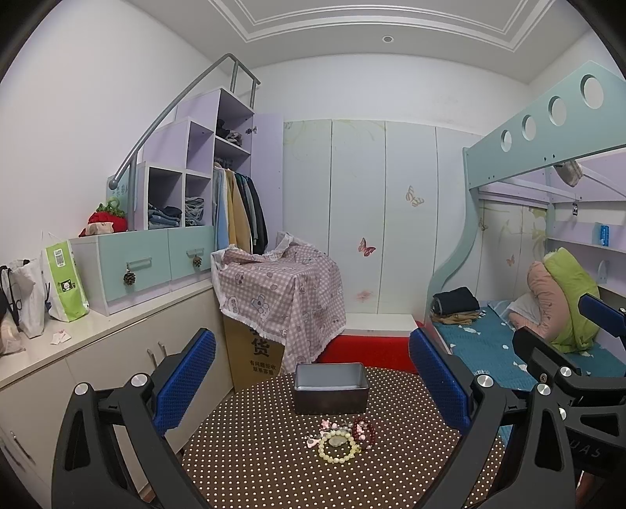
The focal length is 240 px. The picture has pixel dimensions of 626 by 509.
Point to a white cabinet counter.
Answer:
[98, 333]

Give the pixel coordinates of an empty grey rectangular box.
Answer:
[331,388]

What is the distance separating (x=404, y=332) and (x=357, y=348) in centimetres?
32.4

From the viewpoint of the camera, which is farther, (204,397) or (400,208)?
(400,208)

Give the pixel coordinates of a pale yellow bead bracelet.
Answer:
(339, 447)

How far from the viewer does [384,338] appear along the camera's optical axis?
146.0 centimetres

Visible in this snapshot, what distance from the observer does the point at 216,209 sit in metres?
1.32

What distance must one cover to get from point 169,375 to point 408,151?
1873 mm

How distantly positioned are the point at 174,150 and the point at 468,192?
1.93 metres

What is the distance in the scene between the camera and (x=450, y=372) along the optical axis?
0.07m

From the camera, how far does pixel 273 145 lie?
66.21 inches

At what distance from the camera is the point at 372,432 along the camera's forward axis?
1.149ft

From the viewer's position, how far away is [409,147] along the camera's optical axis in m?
1.55

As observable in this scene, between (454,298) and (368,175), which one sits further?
(368,175)

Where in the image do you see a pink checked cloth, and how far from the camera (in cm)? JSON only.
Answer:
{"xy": [282, 290], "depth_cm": 106.7}

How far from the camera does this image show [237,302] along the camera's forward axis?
1.16 m

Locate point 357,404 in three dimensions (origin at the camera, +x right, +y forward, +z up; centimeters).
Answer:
(8.3, 40.7, -27.5)

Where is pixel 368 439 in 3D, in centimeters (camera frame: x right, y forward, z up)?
(9.6, 33.7, -31.3)

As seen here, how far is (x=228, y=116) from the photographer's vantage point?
1573mm

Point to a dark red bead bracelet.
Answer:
[365, 430]

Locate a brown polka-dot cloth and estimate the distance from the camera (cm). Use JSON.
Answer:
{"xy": [254, 462], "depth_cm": 28.3}

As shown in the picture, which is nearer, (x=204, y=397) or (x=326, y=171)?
(x=204, y=397)

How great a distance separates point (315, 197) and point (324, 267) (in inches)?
22.55
